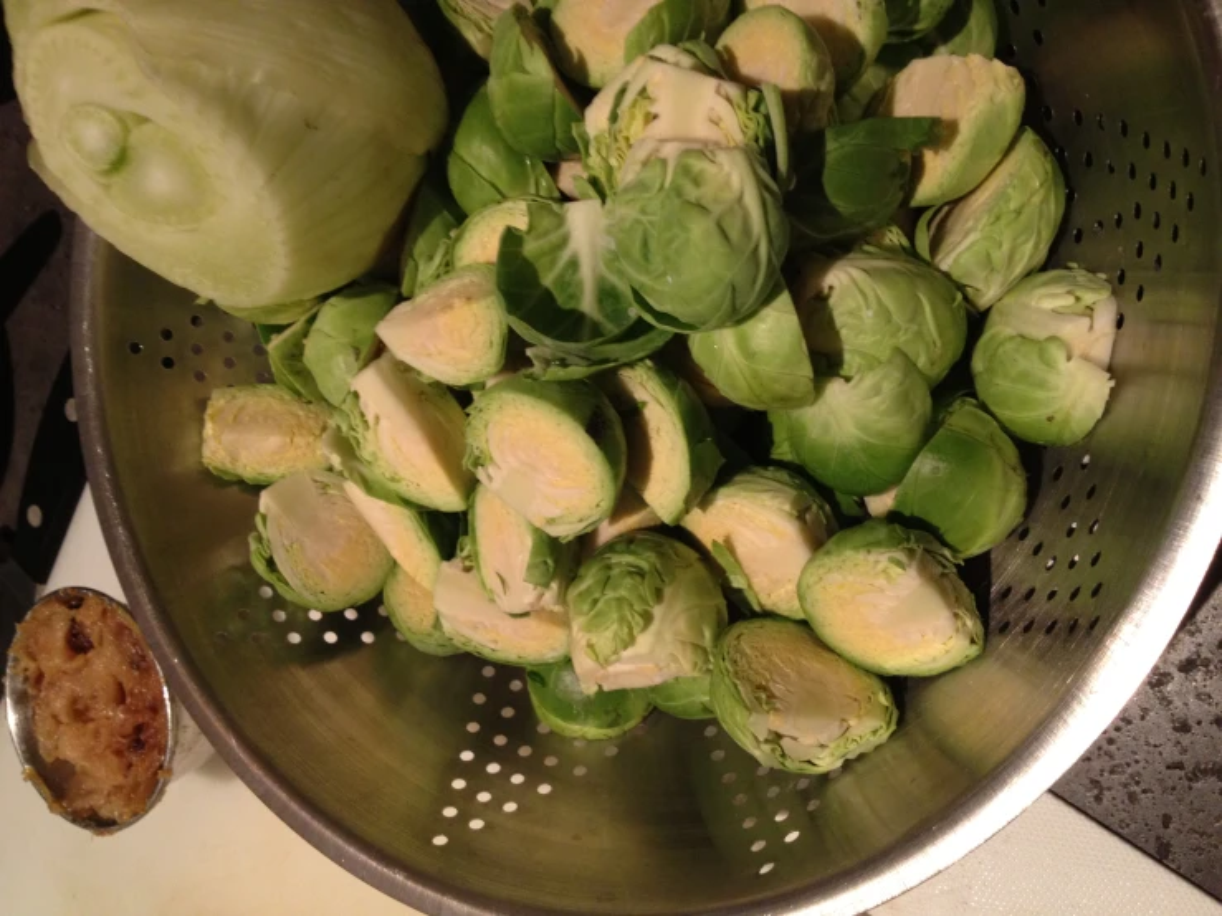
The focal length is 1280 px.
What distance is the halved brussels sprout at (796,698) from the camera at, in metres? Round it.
0.27 m

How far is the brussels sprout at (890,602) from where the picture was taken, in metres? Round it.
0.26 m

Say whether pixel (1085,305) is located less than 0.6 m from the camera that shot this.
Yes

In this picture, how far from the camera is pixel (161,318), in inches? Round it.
12 in

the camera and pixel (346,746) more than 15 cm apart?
Yes

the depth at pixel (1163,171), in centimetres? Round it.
24 cm

